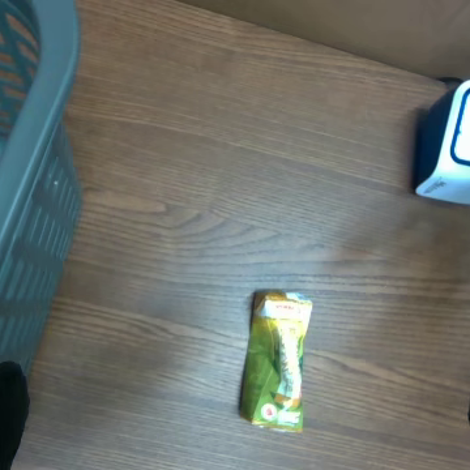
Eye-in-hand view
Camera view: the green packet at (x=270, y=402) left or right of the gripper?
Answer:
right
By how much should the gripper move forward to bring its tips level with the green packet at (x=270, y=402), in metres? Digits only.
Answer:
0.230
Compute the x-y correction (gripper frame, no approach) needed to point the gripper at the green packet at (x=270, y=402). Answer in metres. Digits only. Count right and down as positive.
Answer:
(0.028, 0.256)
